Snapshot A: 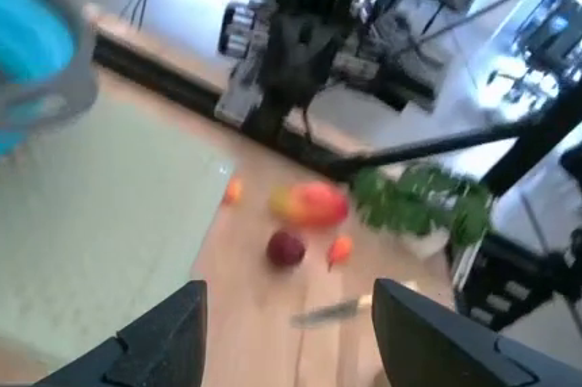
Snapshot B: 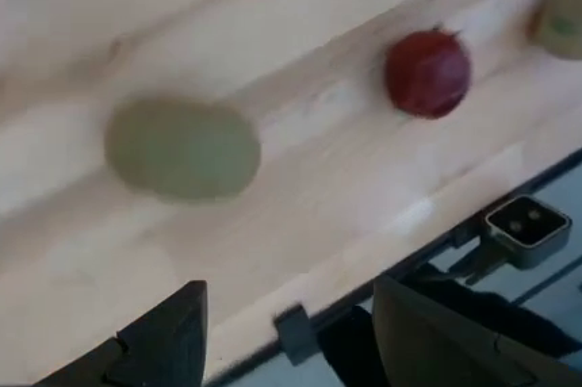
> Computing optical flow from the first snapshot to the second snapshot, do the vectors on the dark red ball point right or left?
Right
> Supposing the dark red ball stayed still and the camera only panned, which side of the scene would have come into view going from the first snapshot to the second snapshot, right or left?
Left
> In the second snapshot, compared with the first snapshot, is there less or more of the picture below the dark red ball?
More
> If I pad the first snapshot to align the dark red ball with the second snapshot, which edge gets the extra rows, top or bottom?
Bottom
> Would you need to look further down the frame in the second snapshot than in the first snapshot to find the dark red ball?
No
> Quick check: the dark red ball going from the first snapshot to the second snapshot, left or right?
Right
